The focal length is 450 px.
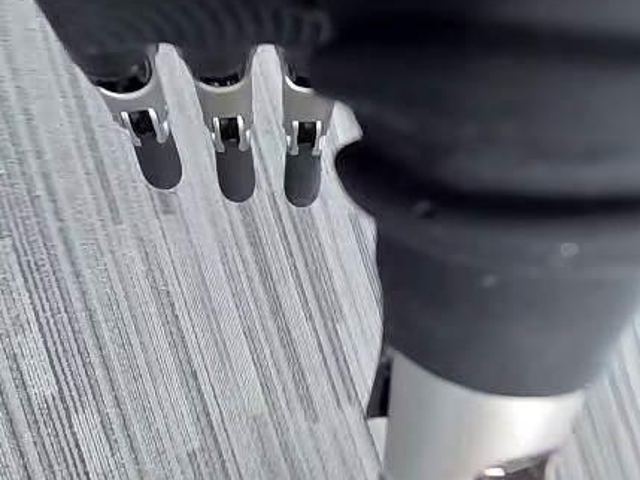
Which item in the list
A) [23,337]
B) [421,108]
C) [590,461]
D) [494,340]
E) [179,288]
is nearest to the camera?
[421,108]

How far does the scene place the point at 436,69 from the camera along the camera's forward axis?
0.05 meters

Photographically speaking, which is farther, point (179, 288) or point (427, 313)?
point (179, 288)

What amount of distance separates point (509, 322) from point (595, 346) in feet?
0.06

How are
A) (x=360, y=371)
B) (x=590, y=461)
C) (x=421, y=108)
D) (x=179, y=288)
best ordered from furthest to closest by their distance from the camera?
1. (x=590, y=461)
2. (x=360, y=371)
3. (x=179, y=288)
4. (x=421, y=108)

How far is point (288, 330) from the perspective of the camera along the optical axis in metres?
0.69

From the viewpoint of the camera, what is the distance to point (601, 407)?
116.0 centimetres

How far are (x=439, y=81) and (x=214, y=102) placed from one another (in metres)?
0.12

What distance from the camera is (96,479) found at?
49.8 cm

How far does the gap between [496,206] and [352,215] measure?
30.77 inches

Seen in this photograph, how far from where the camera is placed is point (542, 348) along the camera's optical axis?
0.239 feet

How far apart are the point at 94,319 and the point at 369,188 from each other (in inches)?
22.36

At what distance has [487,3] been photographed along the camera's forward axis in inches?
1.69

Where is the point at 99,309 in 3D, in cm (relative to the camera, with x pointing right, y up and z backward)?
(-27.8, -8.7, -54.4)

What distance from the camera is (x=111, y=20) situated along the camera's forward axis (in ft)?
0.24

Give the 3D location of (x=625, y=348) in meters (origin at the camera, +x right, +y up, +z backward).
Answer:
(0.838, -0.302, -1.289)

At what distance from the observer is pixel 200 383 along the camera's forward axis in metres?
0.59

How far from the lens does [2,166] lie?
522mm

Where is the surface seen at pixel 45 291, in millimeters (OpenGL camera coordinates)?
(-329, -61, -516)

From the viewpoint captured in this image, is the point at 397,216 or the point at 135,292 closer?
the point at 397,216

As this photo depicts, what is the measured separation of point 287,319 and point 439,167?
663mm

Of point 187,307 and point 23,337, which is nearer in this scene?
point 23,337

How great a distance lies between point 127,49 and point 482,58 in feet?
0.23
